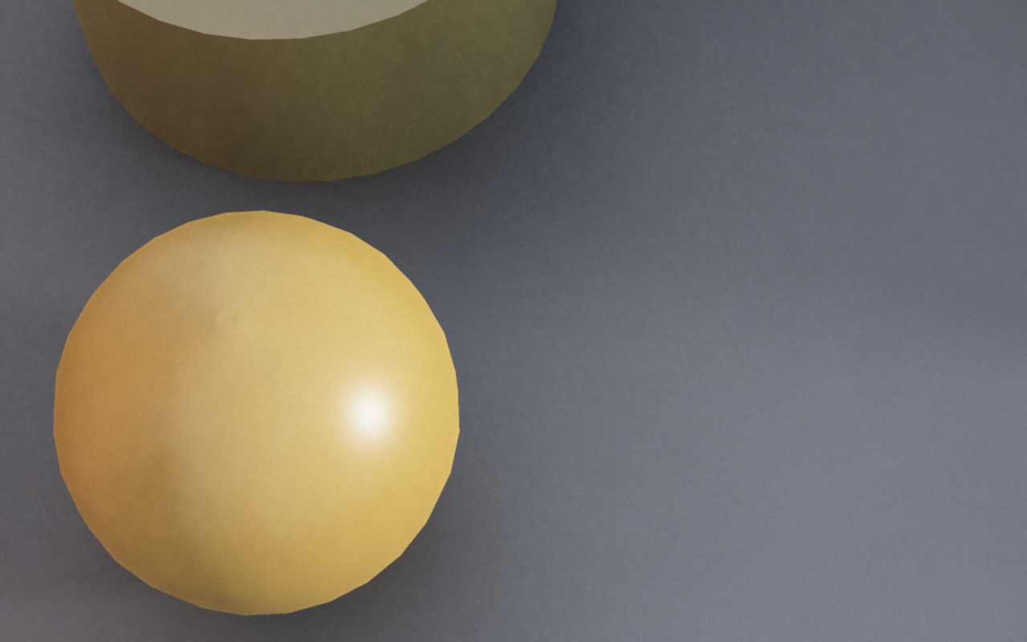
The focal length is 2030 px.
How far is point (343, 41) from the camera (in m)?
0.357
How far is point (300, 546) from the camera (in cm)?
31.3
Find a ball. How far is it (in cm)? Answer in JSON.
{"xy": [256, 412], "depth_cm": 30.5}
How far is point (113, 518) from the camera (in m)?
0.316
